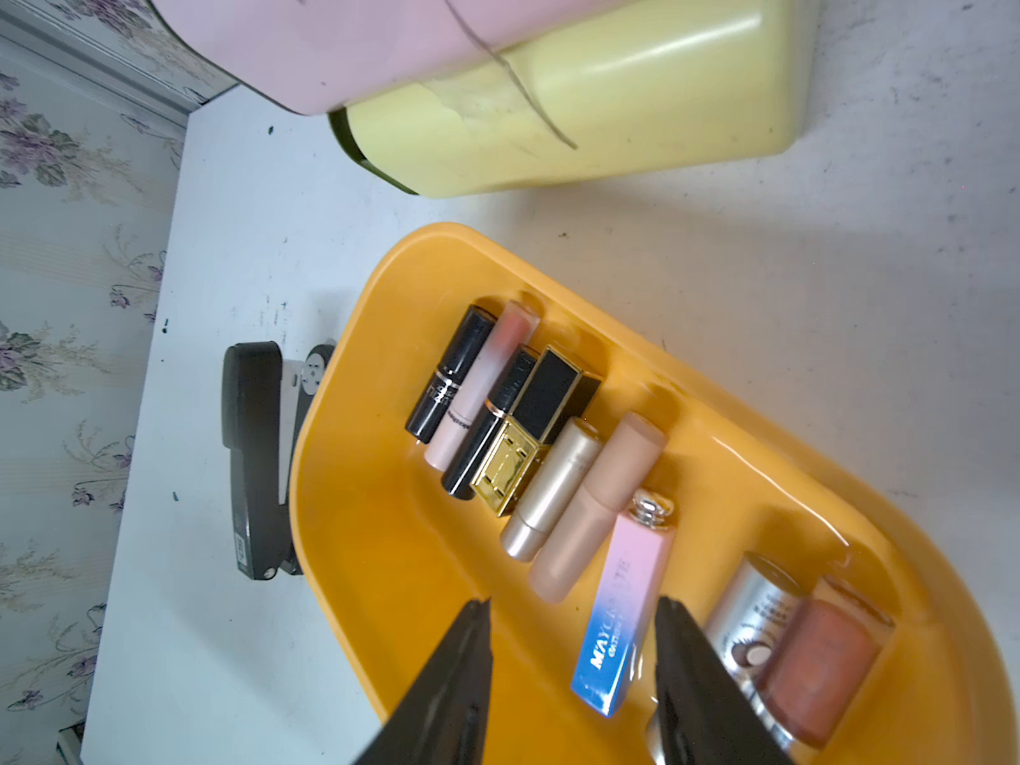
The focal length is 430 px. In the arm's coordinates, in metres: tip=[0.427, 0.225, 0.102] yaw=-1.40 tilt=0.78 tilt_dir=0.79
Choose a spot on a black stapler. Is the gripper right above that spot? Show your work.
Black stapler: at (252, 463)
Going straight down, the gripper lands at: (674, 550)
Offset right in the picture ≈ -0.262 m
Offset up in the picture ≈ 0.026 m
Picture right, in the arm's axes = (cos(yaw), sin(yaw)) = (cos(-1.40), sin(-1.40)) = (0.170, -0.985)
Picture up, in the arm's axes = (-sin(yaw), cos(yaw)) = (0.985, 0.170)
Move = offset right × picture right + offset up × picture up = -0.262 × (0.170, -0.985) + 0.026 × (0.985, 0.170) = (-0.019, 0.262) m
New position = tip + move = (0.427, 0.225) + (-0.019, 0.262) = (0.408, 0.487) m
Length of the move = √((-0.019)² + 0.262²) = 0.263 m
Lined up (within 0.02 m)? 0.263 ≥ 0.02, so no
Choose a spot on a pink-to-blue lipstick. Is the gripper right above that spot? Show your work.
Pink-to-blue lipstick: at (623, 595)
Going straight down, the gripper lands at: (674, 550)
Offset right in the picture ≈ -0.018 m
Offset up in the picture ≈ -0.016 m
Picture right, in the arm's axes = (cos(yaw), sin(yaw)) = (cos(-1.40), sin(-1.40)) = (0.170, -0.985)
Picture up, in the arm's axes = (-sin(yaw), cos(yaw)) = (0.985, 0.170)
Move = offset right × picture right + offset up × picture up = -0.018 × (0.170, -0.985) + (-0.016) × (0.985, 0.170) = (-0.019, 0.015) m
New position = tip + move = (0.427, 0.225) + (-0.019, 0.015) = (0.408, 0.240) m
Length of the move = √((-0.019)² + 0.015²) = 0.024 m
Lined up (within 0.02 m)? 0.024 ≥ 0.02, so no
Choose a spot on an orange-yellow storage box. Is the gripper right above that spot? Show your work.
Orange-yellow storage box: at (380, 517)
Going straight down, the gripper lands at: (674, 550)
Offset right in the picture ≈ -0.160 m
Offset up in the picture ≈ 0.000 m
Picture right, in the arm's axes = (cos(yaw), sin(yaw)) = (cos(-1.40), sin(-1.40)) = (0.170, -0.985)
Picture up, in the arm's axes = (-sin(yaw), cos(yaw)) = (0.985, 0.170)
Move = offset right × picture right + offset up × picture up = -0.160 × (0.170, -0.985) + 0.000 × (0.985, 0.170) = (-0.027, 0.158) m
New position = tip + move = (0.427, 0.225) + (-0.027, 0.158) = (0.400, 0.383) m
Length of the move = √((-0.027)² + 0.158²) = 0.160 m
Lined up (within 0.02 m)? 0.160 ≥ 0.02, so no
